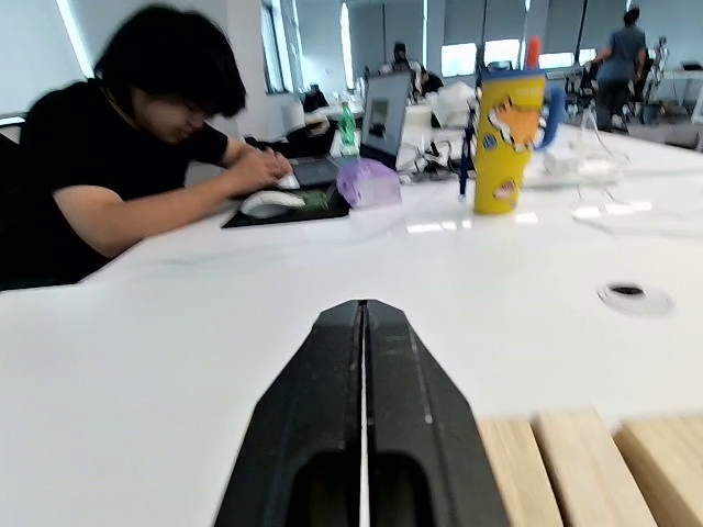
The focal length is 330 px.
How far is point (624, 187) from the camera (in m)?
0.584
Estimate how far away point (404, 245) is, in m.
0.471
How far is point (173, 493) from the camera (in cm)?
19.6
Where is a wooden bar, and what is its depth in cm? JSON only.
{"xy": [594, 483], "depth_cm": 16.3}
